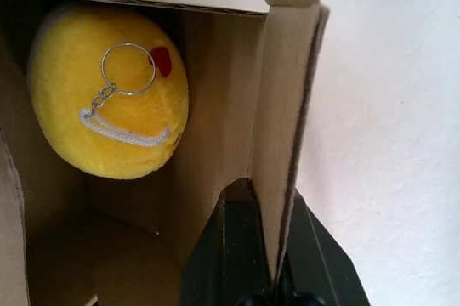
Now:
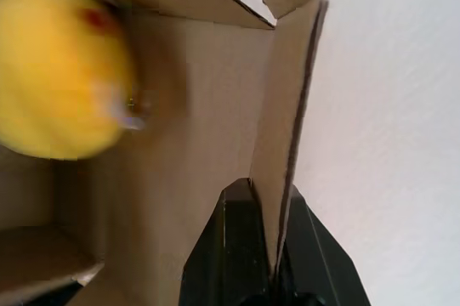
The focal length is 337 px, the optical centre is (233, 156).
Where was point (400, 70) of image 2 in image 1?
out of view
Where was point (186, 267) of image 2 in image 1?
on the gripper
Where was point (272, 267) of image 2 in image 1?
on the gripper
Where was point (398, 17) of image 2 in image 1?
out of view
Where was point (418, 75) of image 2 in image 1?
out of view
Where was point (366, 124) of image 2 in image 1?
out of view
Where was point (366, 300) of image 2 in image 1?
on the gripper
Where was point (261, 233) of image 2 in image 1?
on the gripper
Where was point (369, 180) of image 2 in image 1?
out of view
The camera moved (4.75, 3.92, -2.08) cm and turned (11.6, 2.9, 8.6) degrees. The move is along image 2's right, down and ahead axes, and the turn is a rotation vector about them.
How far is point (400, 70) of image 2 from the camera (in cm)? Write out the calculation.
In image 1: out of view, so can't triangulate
Estimated depth ≈ 16.6 cm
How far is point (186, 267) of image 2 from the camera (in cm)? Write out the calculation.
In image 1: it moves with the camera, so can't triangulate
Estimated depth ≈ 6.3 cm
